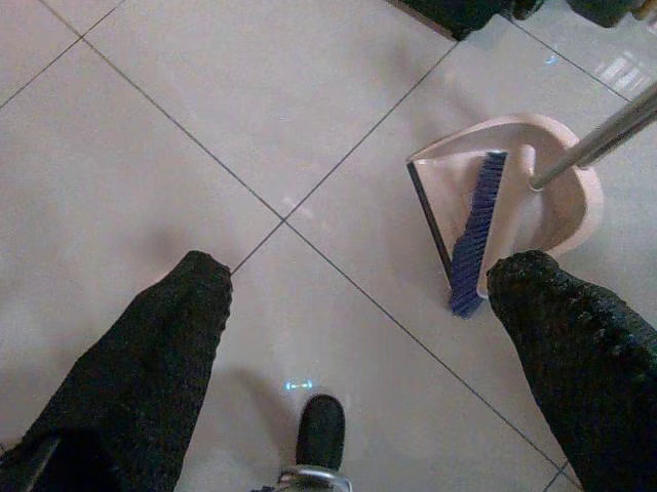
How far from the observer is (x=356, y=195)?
0.695m

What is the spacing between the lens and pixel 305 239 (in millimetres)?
680

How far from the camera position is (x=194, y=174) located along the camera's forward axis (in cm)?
70.8

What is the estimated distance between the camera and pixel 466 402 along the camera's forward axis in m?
0.614

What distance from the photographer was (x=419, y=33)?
30.32 inches

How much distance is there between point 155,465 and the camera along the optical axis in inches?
2.56

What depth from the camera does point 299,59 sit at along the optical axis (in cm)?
76.1

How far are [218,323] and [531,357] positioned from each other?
0.067 meters

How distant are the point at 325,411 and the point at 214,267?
0.550m

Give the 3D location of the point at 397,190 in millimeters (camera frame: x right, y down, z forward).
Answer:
(119, -84, 691)

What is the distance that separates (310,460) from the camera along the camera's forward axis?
56.1 centimetres

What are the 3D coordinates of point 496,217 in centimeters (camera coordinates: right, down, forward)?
(25.1, -3.3, 60.7)

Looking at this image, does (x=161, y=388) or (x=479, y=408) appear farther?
(x=479, y=408)

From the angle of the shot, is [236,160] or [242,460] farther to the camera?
[236,160]

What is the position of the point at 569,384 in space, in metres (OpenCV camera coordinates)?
(0.044, 0.026, 0.073)

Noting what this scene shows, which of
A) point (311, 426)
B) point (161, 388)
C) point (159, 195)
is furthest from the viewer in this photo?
point (159, 195)

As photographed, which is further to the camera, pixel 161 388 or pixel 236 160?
pixel 236 160

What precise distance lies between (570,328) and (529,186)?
0.599 metres

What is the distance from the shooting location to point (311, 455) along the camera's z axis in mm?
564

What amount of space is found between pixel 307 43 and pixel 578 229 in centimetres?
56.1

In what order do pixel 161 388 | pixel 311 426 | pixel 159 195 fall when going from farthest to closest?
pixel 159 195
pixel 311 426
pixel 161 388

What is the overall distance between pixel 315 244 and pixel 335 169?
0.136 metres

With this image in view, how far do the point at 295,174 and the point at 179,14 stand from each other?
0.401 meters
